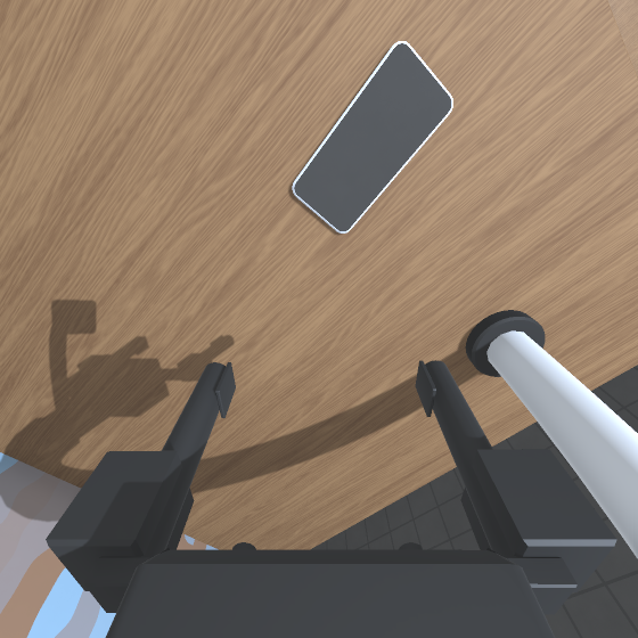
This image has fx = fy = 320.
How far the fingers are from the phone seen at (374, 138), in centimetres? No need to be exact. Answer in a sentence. From the fingertips, the distance to the phone seen at (374, 138) comes to 24 centimetres.
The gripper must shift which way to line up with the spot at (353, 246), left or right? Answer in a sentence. Relative to my fingers, the spot at (353, 246) is on my right.
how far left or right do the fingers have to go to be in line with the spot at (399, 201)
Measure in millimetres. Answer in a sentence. With respect to the gripper tips, the lateral displacement of the spot at (399, 201) is 78 millimetres to the right.
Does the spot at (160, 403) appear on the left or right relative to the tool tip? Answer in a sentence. In the photo, the spot at (160, 403) is found to the left of the gripper.
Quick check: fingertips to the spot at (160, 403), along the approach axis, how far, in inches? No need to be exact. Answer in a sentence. The gripper's remaining advance to be level with the spot at (160, 403) is 8 inches.
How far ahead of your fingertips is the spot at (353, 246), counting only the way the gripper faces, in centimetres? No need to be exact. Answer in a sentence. The forward distance from the fingertips along the gripper's axis to the spot at (353, 246) is 23 centimetres.
